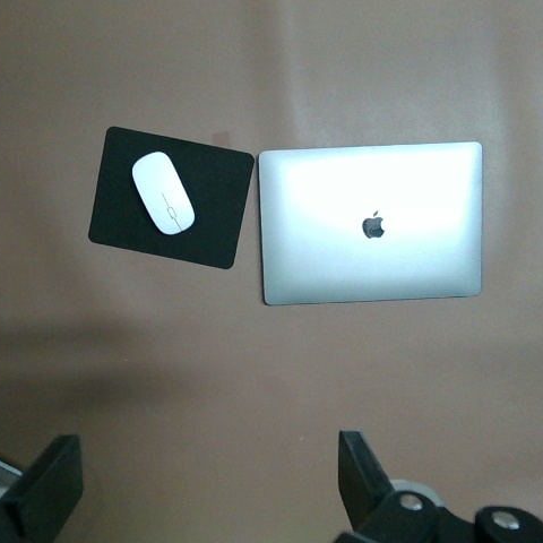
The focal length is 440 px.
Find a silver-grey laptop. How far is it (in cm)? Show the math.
Pixel: (365, 223)
Opposite edges: (262, 228), (481, 218)
Apparent span = √((481 − 262)² + (228 − 218)²) = 219 px
Real span ≈ 30.1 cm
Distance = focal length × real span / apparent span = 440 × 30.1 / 219 = 60.5 cm
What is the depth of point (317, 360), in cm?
62.8
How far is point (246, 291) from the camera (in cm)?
61.9
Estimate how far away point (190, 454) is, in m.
0.65
